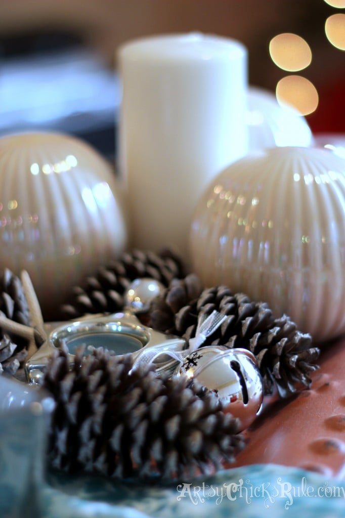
### camera to the white pillar candle located at 177,128 distance pls
Answer in mm.
Approx. 531 mm.

### How far does the camera sit from the silver jingle bell located at 228,379 (mm)?
Approx. 387 mm.

### Which sits closer to the camera, the point at 10,177 or the pine cone located at 134,420, in this frame?
The pine cone located at 134,420.

### What's the range from the camera to the point at 157,399 (mm)?
Approx. 364 mm.

### What's the camera's distance to the point at 138,305 (mm)?
Approx. 462 mm.

### Please tell me the depth of the point at 230,231 as seen from the camera. Answer in mm.
Approx. 460 mm.

